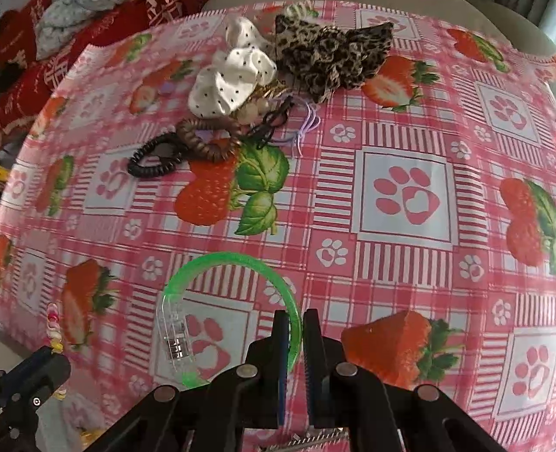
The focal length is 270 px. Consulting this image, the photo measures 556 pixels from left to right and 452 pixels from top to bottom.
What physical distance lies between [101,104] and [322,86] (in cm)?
29.6

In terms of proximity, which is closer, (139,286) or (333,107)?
(139,286)

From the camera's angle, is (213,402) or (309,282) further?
(309,282)

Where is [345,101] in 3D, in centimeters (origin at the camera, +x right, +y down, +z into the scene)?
(5.6, -10.8, 20.6)

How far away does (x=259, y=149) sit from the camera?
201 mm

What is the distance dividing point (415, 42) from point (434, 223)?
0.743 feet

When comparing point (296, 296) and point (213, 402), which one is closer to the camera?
point (213, 402)

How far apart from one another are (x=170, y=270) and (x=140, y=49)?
14.36 inches

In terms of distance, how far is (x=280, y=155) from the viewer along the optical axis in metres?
0.197

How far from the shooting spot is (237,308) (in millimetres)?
166

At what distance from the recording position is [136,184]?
215mm

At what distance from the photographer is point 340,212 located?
176mm

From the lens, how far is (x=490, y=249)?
5.77 inches

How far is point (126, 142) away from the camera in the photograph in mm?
237

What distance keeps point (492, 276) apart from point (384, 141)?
12.9 centimetres

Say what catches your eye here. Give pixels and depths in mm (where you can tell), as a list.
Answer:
- green plastic bangle (214, 262)
- metal hair clip (305, 440): 126 mm
- leopard scrunchie (331, 56): 187 mm
- black coil hair tie (155, 160)
- bead bracelet (54, 325)
- white dotted scrunchie (231, 77): 190 mm

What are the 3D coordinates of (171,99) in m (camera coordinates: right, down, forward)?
(-0.113, -0.135, 0.244)

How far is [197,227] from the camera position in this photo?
0.623ft
